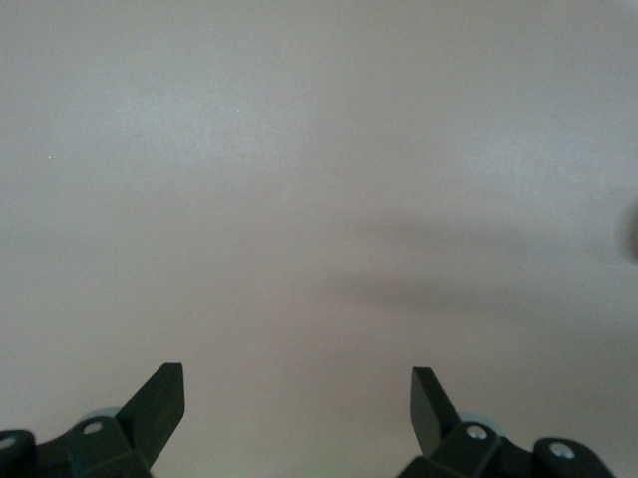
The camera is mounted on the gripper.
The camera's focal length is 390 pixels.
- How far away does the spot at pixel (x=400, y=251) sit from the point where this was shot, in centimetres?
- 59.4 centimetres.
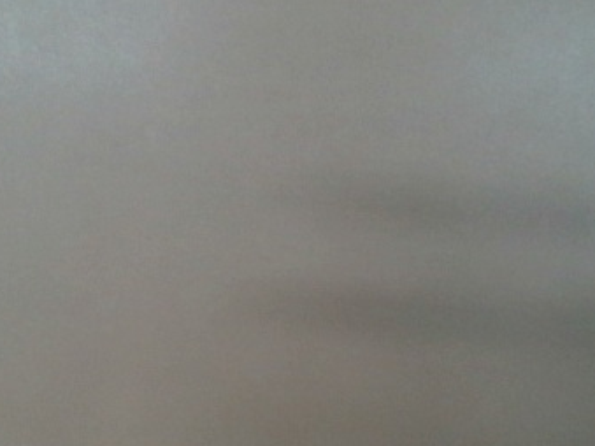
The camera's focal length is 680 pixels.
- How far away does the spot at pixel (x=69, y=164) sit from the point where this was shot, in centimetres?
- 56.4 centimetres.
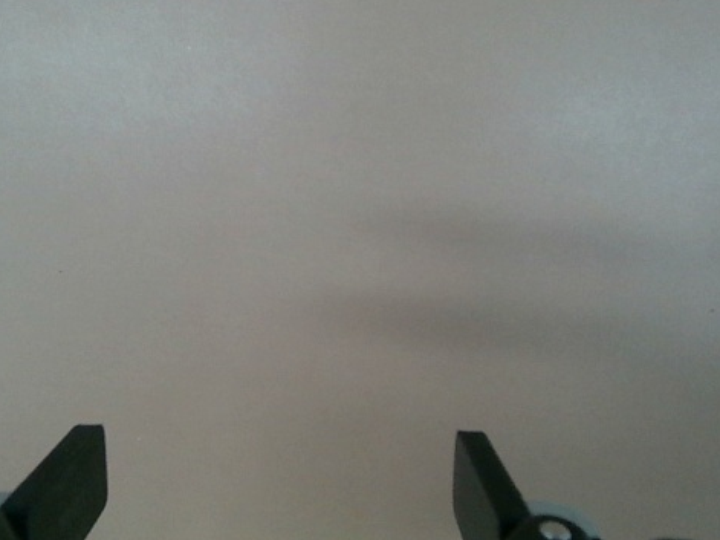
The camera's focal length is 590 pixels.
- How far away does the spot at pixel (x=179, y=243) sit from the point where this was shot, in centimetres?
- 58.3 centimetres.
